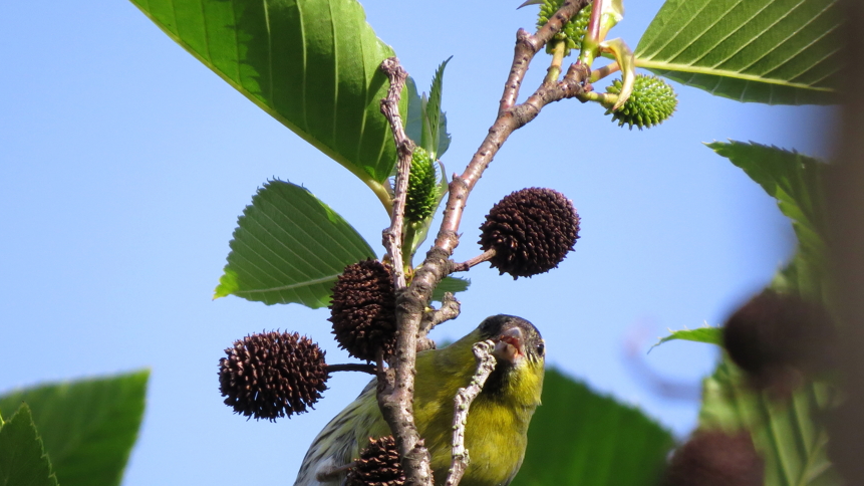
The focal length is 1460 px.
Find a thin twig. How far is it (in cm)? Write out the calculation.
Location: (401, 166)
Opposite edges: (392, 56), (399, 289)
Apparent size = √((399 − 392)² + (289 − 56)²) = 233 px
True size ≈ 4.6 cm
Distance = focal length × true size ÷ apparent size = 1460 × 4.6 ÷ 233 = 28.8 cm
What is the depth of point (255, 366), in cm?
30.2
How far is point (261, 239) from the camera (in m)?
0.34
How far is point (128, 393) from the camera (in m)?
0.31
